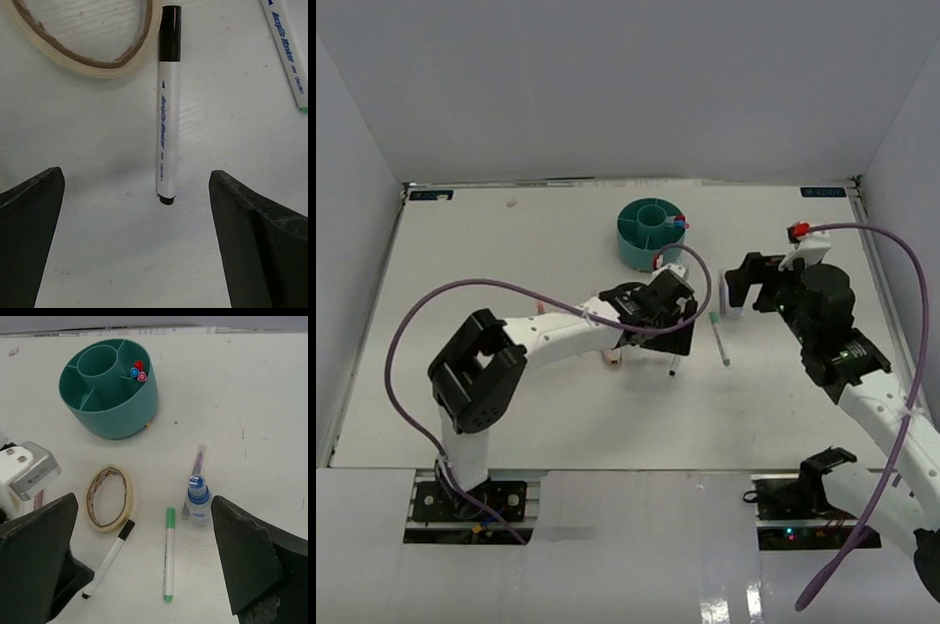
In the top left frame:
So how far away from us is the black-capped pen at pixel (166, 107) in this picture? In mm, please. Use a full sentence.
The camera sees the black-capped pen at pixel (166, 107) at a depth of 183 mm.

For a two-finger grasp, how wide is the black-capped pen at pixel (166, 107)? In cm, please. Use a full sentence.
The black-capped pen at pixel (166, 107) is approximately 1.3 cm in width.

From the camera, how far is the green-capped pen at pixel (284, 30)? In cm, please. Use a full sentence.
In this image, the depth of the green-capped pen at pixel (284, 30) is roughly 18.1 cm.

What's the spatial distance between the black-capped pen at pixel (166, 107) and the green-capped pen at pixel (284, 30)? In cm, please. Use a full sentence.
Measured in 3D, the distance from the black-capped pen at pixel (166, 107) to the green-capped pen at pixel (284, 30) is 8.5 cm.

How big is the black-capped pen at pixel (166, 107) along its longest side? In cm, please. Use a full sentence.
The estimated length of the black-capped pen at pixel (166, 107) is 12.4 cm.

